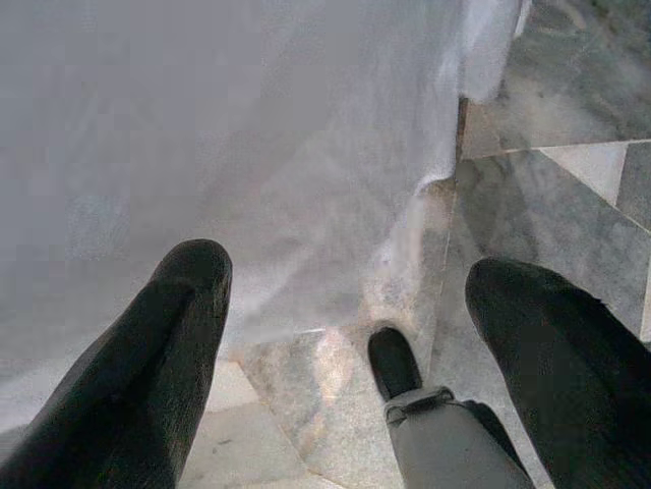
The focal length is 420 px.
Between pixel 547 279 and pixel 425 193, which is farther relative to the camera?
pixel 425 193

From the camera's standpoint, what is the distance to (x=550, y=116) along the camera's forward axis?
24.75 inches

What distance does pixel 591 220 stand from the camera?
617 mm

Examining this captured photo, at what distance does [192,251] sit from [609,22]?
0.79 meters

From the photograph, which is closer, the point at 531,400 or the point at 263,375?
the point at 531,400

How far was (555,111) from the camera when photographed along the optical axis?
0.63 m

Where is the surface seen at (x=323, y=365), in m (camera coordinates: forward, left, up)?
(0.636, 0.007, -0.186)

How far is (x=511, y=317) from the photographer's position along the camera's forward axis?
84 millimetres

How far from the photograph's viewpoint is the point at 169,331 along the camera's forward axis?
6.5 cm

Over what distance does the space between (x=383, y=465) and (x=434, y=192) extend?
422 millimetres

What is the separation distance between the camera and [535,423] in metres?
0.08

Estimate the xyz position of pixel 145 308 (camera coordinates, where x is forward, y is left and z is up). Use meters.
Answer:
(0.070, 0.031, -0.011)

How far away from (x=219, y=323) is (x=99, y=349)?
1.13 inches

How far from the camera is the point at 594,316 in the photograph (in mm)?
68

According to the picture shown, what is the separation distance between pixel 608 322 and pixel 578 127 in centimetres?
67.8

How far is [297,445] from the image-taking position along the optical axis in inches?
24.90

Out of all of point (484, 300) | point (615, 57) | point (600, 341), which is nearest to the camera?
point (600, 341)

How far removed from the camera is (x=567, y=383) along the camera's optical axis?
0.221ft

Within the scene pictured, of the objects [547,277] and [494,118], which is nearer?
[547,277]

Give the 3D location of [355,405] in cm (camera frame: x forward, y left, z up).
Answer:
(63.0, -4.2, -24.7)

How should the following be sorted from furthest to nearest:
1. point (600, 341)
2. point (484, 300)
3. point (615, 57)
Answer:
point (615, 57) > point (484, 300) > point (600, 341)

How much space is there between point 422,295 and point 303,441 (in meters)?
0.29

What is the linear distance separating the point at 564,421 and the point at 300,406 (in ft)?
2.01
